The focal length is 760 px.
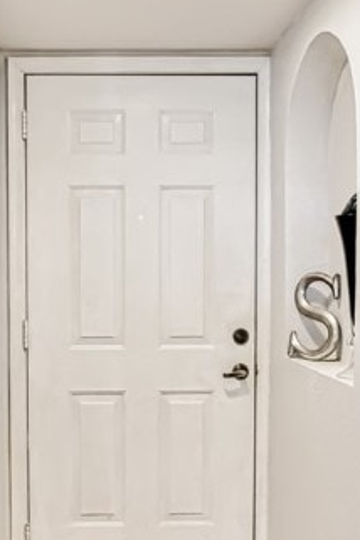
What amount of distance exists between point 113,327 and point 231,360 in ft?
1.57

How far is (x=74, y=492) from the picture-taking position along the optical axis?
2.87 meters

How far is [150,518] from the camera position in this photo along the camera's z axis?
291 centimetres

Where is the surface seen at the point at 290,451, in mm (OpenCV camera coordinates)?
(383, 638, 2643)

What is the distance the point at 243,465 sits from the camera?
9.73 ft

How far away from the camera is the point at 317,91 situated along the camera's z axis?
264 centimetres

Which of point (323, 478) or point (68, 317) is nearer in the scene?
point (323, 478)

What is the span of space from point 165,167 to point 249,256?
18.5 inches

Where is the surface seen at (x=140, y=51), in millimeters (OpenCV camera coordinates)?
(-154, -805, 2920)

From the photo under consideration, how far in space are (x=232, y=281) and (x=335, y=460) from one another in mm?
997

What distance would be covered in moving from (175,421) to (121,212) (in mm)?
833

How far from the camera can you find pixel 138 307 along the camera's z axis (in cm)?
292

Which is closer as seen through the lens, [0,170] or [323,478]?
[323,478]

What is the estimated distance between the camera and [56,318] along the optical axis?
2887 mm

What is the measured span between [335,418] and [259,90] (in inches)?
54.3

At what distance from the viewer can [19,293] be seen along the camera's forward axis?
2.86 meters

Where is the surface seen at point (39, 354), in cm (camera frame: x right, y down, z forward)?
(-54, 33, 287)

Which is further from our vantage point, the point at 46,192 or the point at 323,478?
the point at 46,192

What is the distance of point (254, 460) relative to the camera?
297 cm

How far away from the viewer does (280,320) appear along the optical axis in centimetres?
281

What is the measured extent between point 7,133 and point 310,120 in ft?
3.60
